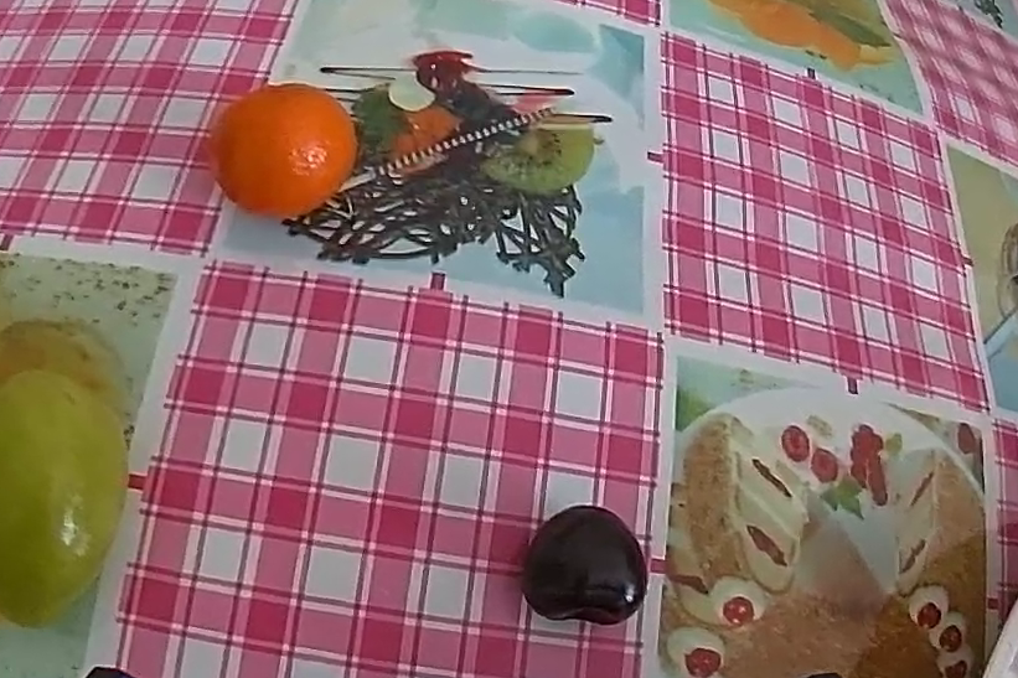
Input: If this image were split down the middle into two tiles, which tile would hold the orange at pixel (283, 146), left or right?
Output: Left.
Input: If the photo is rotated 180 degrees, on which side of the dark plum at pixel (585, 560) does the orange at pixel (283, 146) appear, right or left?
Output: Right.
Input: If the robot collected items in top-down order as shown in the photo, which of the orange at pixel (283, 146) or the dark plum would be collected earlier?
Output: The orange.
